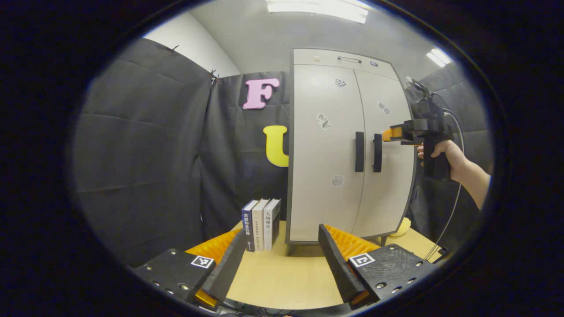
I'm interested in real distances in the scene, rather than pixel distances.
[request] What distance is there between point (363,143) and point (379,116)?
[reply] 16.9 cm
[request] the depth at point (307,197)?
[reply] 50.3 cm
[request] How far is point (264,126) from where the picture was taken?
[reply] 100.5 cm
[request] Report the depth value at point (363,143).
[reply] 43.3 cm
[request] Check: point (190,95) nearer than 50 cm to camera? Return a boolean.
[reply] False
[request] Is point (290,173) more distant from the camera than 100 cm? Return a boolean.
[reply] False
